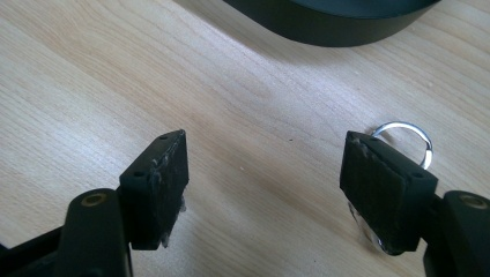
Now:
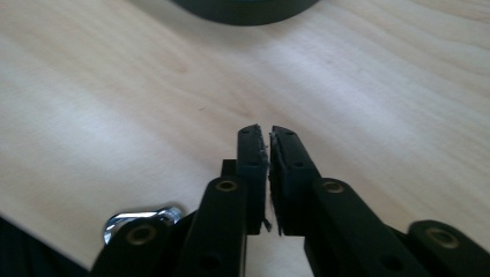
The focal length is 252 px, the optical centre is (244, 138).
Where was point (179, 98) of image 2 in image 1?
[265, 127]
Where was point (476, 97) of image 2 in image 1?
out of view
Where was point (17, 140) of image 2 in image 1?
[69, 178]
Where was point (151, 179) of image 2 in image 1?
[233, 224]
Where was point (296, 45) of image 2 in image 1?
[391, 68]
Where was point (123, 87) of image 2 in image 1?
[198, 114]
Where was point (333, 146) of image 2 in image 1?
[440, 180]
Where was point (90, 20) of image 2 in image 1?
[162, 38]
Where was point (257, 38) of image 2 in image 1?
[348, 60]
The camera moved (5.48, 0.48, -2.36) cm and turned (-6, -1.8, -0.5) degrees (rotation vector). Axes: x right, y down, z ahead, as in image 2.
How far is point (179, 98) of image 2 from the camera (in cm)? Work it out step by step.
In image 1: (265, 127)
Lens distortion: small
Without the rotation = (265, 127) rotated by (6, 1.8, 0.5) degrees = (273, 100)
Shift in x = 273 − 179 = 94 px
Pixels from centre = 273 − 244 = 29 px
Depth = (focal length × move right − pixels from centre × move ahead) / shift = (252 × 5.48 − 29 × (-2.36)) / 94 = (1380.96 − (-68.44)) / 94 = 1449.4 / 94 = 15.4 cm
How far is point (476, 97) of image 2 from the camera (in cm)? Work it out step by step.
In image 1: out of view, so can't triangulate
Estimated depth ≈ 16.1 cm
